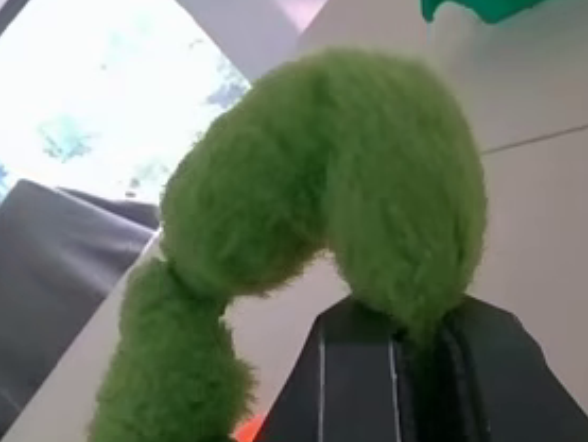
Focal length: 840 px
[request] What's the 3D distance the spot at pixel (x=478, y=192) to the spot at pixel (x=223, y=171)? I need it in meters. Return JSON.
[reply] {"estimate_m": 0.030}
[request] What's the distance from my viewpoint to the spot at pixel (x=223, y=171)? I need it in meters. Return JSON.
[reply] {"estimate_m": 0.101}
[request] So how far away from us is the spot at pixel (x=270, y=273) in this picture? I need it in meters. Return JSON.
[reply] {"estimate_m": 0.105}
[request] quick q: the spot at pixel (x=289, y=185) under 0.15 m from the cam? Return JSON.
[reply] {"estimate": true}
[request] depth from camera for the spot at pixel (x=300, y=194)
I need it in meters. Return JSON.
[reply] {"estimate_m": 0.098}
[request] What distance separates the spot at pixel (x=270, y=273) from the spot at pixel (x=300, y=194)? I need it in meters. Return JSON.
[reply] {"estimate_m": 0.013}
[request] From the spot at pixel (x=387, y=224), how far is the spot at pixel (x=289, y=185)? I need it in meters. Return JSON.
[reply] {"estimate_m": 0.015}
